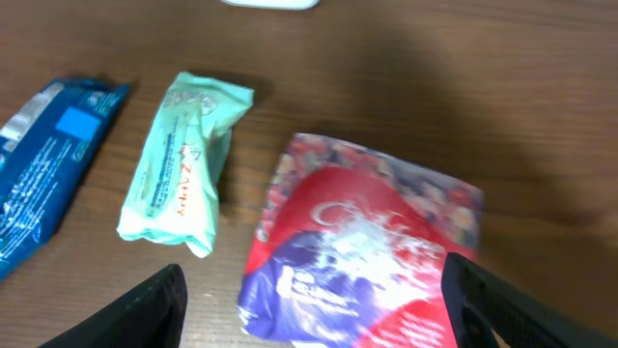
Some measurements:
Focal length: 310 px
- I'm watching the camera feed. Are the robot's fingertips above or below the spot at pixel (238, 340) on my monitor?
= above
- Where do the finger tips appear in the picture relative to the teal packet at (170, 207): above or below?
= below
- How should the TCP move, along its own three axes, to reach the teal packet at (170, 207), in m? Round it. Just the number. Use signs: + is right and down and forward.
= -0.08, 0.03, 0.09
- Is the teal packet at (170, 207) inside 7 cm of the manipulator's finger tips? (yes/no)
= no
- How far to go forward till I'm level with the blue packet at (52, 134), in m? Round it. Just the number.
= 0.13
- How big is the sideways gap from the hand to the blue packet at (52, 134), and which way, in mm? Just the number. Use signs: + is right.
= -169
